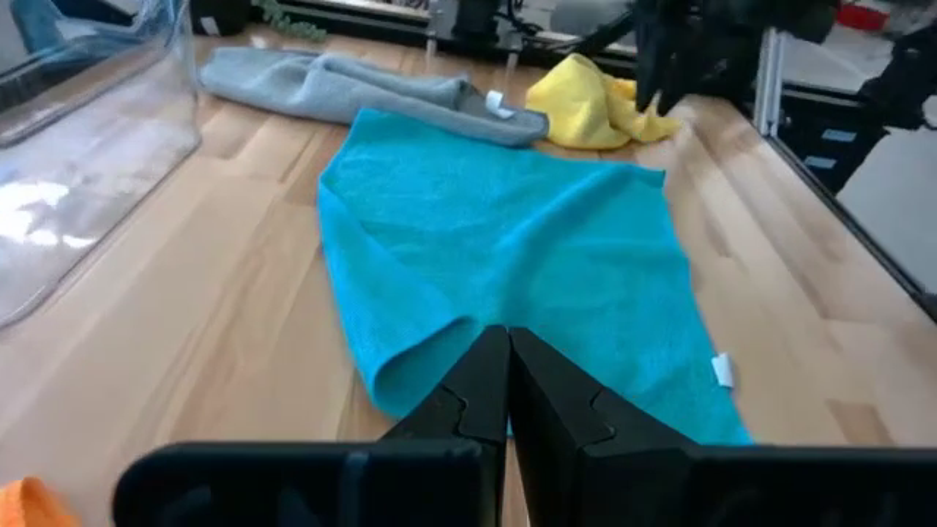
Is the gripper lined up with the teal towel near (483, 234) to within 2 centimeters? no
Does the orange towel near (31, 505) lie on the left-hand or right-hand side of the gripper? left
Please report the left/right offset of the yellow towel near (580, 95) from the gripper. 9.8 centimeters right
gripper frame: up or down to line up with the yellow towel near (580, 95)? up
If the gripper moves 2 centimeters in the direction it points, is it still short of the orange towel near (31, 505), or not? yes
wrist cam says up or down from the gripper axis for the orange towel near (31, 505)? down
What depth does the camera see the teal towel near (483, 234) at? 34.6 centimeters
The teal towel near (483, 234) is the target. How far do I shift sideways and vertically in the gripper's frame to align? 0.3 centimeters left, 4.0 centimeters down
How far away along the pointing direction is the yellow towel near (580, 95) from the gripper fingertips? 41.5 centimeters
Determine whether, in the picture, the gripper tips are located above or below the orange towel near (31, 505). above
